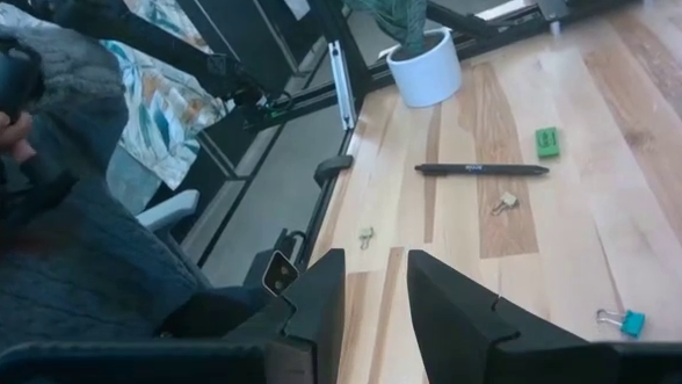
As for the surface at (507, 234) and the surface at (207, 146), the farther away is the surface at (207, 146).
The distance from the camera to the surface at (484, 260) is 32 centimetres.
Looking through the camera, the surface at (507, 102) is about 47 centimetres away.
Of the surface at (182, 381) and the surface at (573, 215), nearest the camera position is the surface at (182, 381).
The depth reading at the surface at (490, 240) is 33 centimetres.
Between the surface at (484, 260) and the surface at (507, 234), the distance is 3 centimetres.
